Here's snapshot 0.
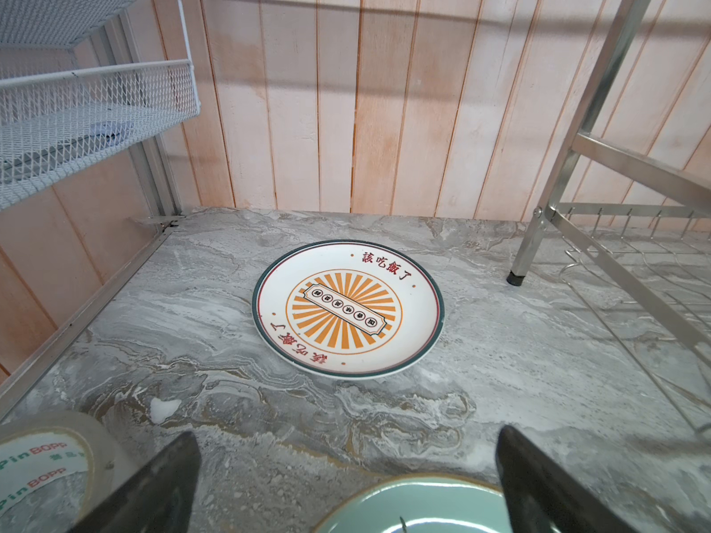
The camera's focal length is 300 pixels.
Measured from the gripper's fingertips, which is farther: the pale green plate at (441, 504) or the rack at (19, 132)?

The rack.

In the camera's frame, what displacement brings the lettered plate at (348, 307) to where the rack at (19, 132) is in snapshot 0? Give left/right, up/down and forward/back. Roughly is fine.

Left: 200 millimeters, up: 112 millimeters, back: 109 millimeters.

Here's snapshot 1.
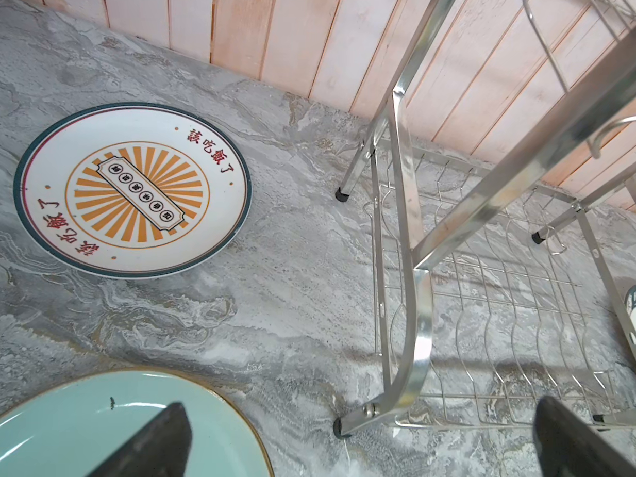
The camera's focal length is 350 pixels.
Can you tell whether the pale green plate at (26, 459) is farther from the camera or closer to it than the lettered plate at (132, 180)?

Closer.

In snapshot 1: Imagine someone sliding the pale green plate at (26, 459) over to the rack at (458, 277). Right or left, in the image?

Right.

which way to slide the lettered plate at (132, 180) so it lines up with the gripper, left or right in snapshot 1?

Right.

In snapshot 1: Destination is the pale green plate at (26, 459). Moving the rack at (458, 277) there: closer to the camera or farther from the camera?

Closer.

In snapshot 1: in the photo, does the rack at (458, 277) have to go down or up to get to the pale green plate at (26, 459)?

Down.

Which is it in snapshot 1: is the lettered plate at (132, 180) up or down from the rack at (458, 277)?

Up.

